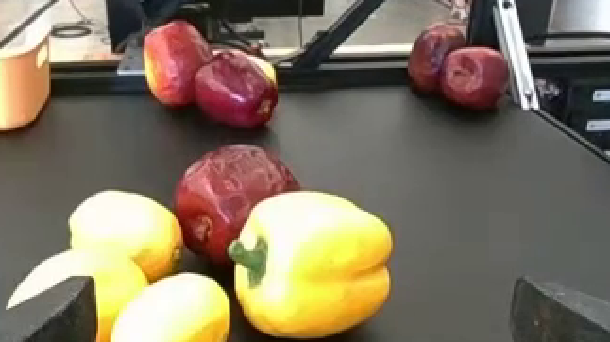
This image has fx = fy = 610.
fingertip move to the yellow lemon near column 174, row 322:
left: 4.8 centimetres, then down: 9.9 centimetres, then forward: 15.4 centimetres
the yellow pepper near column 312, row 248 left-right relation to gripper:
right
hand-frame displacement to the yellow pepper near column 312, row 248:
right: 1.9 centimetres, then down: 7.2 centimetres, then forward: 17.9 centimetres
